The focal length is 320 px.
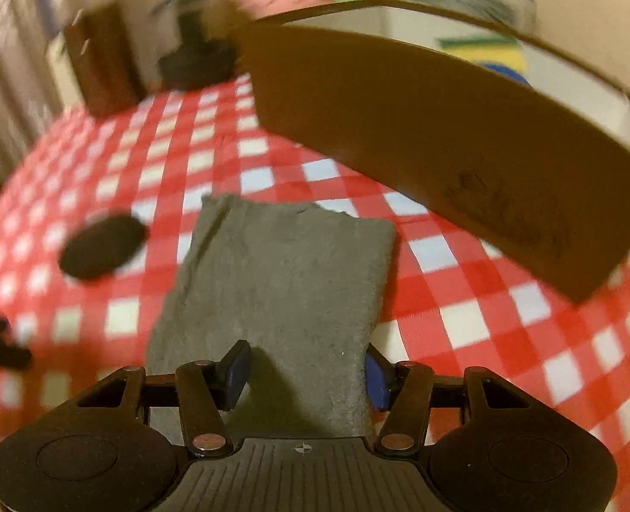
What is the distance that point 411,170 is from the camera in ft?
0.723

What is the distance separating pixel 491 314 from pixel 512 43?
0.684 ft

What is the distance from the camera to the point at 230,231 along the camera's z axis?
0.640ft

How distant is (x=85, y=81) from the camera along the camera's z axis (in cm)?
34.1

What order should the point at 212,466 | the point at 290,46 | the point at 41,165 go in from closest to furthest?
1. the point at 212,466
2. the point at 290,46
3. the point at 41,165

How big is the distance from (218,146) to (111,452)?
0.300 meters

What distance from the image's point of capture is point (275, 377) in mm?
138

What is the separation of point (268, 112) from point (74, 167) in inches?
10.22

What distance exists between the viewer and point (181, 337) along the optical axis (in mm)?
155

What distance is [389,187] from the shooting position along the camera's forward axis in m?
0.246

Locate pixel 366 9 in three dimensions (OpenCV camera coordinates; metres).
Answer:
(0.070, -0.320, 0.321)

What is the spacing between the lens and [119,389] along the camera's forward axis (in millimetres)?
72

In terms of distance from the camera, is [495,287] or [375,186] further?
[375,186]

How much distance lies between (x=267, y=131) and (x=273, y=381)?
25.5 centimetres

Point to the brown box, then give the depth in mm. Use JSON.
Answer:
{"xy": [410, 147], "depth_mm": 207}

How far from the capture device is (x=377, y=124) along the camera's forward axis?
8.44 inches

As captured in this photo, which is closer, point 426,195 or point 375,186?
point 426,195

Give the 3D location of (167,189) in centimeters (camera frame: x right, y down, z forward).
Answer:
(-13.1, -6.1, 26.4)
